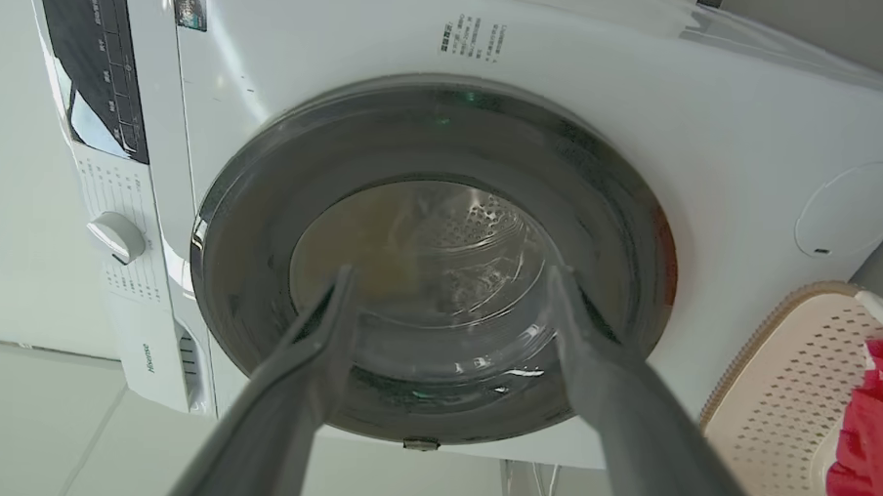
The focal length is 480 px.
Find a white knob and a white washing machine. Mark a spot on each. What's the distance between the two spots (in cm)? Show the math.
White knob: at (113, 229), depth ≈ 50.1 cm
White washing machine: at (439, 117), depth ≈ 37.1 cm
Offset in the image plane ≈ 35.1 cm
Depth offset = 50.1 − 37.1 = 13.0 cm
Total distance = √(offset in the image plane² + depth offset²) = √(35.1² + 13.0²) = 37.4 cm
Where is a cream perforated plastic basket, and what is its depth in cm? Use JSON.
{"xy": [777, 402], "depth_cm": 53.5}
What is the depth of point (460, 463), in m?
1.50
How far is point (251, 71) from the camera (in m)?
0.40
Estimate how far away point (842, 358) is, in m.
0.49
